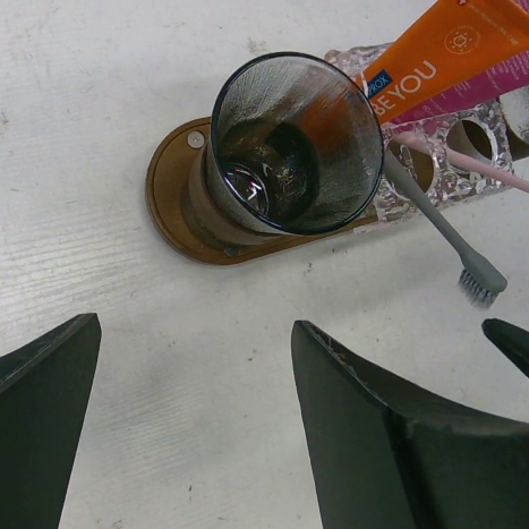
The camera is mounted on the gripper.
- How far in the gripper's pointing direction does the orange toothpaste lie beyond the fingertips?
- 0.126 meters
- Tell me whether the jaws would still fall short of the grey toothbrush once pushed 0.02 meters along their axis.
- yep
- For the next grasp on the orange toothpaste, shift left or shift right?
- right
- In image terms, is the grey toothbrush left of the end effector?
- nope
